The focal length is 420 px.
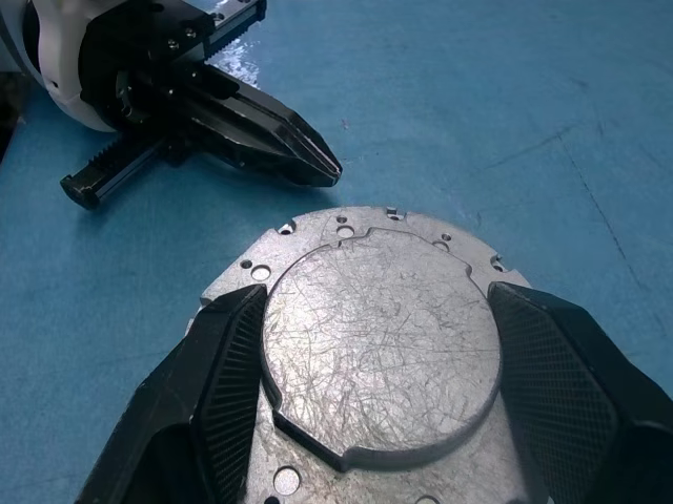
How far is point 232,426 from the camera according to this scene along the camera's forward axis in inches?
2.93

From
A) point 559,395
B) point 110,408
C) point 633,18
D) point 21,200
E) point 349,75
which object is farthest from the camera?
point 633,18

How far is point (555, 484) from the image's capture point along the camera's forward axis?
0.243 feet

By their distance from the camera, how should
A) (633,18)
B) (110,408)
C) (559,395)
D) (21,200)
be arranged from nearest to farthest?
(559,395)
(110,408)
(21,200)
(633,18)

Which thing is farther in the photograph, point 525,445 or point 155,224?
point 155,224

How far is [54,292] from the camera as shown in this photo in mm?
152

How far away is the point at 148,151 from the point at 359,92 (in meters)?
0.115

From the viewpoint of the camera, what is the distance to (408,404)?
0.274 ft

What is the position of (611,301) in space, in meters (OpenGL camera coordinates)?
(0.104, -0.018, -0.155)

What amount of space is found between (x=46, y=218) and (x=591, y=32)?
0.332 metres

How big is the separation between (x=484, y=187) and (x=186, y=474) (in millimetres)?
166

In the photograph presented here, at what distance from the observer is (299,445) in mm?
82

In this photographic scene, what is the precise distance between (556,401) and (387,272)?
0.151 feet

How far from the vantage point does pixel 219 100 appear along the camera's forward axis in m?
0.169

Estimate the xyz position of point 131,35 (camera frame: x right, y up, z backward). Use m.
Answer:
(-0.074, 0.080, -0.149)

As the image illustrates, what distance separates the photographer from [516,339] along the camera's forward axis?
0.090 m

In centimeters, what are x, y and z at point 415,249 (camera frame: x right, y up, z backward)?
(2.2, 0.1, -11.2)

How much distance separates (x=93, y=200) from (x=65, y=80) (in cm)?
4.5

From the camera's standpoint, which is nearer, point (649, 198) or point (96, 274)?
point (96, 274)

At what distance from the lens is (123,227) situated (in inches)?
6.72

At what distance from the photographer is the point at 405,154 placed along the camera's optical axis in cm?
19.9

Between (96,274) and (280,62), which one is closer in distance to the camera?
(96,274)

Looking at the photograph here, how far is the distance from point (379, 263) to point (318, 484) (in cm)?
5.3
